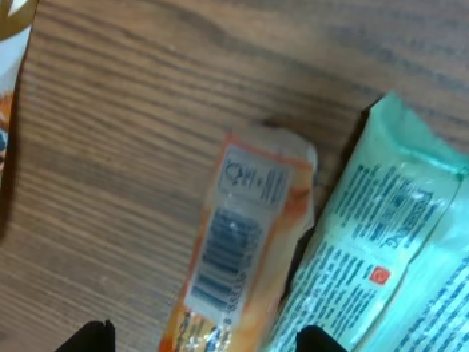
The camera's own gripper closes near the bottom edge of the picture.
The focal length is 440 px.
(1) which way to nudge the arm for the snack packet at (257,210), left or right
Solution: I'd say right.
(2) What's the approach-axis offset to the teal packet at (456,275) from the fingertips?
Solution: Looks like 3.1 cm.
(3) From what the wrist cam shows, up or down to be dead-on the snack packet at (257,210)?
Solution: Move up in the image.
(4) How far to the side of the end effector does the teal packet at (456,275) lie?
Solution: That's 7.1 cm right.
